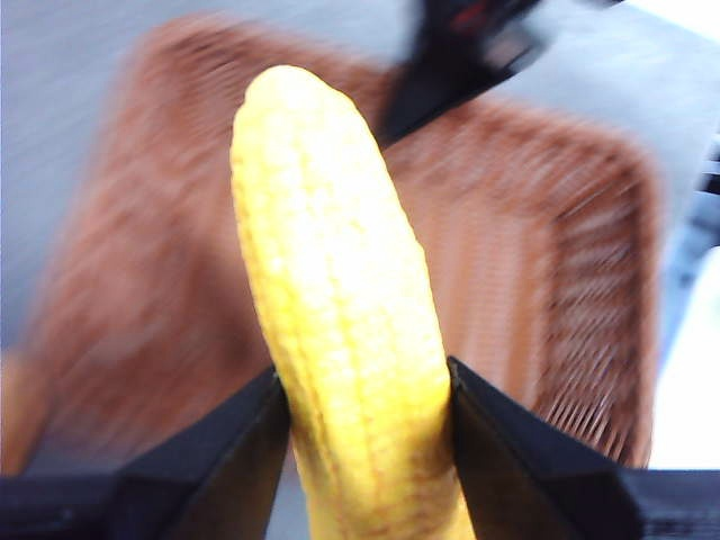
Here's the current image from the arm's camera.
How far are the spot at (x=415, y=496) and the lumpy yellow vegetable located at (x=338, y=304) from each other?
about 44 mm
How far are the spot at (x=165, y=519) and the spot at (x=568, y=448) from each other?
about 59 mm
How far are the spot at (x=192, y=64) and the spot at (x=321, y=239) from each other?
about 234 mm
How far are the spot at (x=541, y=321) and the spot at (x=561, y=458) from each other?
about 246 mm
